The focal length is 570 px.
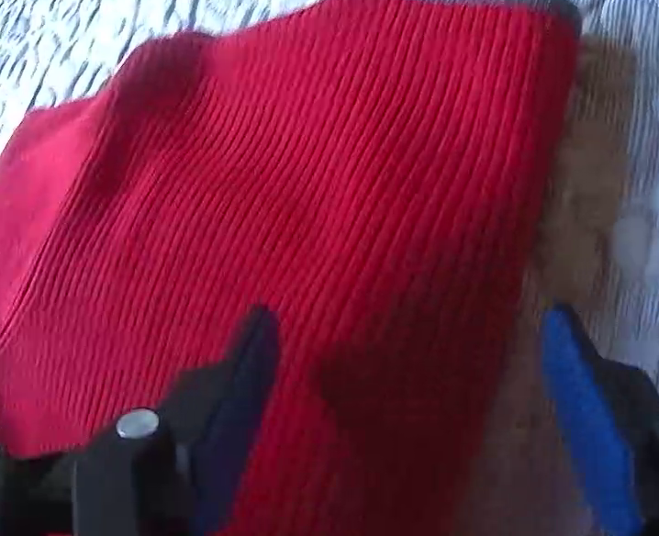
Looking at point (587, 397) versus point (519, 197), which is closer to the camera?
point (587, 397)

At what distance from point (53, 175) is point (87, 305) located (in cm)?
7.0

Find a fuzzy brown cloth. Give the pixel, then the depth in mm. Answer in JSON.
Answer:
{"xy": [593, 147], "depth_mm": 157}

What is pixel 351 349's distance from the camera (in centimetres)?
15.1

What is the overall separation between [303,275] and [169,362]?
0.06m

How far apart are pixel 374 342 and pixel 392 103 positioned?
7.2 centimetres

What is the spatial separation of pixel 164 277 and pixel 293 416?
68mm

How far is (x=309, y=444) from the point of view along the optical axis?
0.15m

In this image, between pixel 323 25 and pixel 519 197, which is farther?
pixel 323 25

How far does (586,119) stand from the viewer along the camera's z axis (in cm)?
15.9

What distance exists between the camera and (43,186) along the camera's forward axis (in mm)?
231

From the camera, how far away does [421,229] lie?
0.500ft

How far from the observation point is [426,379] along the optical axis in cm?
14.9

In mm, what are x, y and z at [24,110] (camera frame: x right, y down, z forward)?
(-199, -91, 312)

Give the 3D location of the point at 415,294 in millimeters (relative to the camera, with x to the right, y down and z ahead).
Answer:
(23, 7, 151)

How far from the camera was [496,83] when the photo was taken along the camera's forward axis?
0.15 meters

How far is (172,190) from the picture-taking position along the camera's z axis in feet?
0.64

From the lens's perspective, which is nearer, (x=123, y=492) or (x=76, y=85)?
(x=123, y=492)
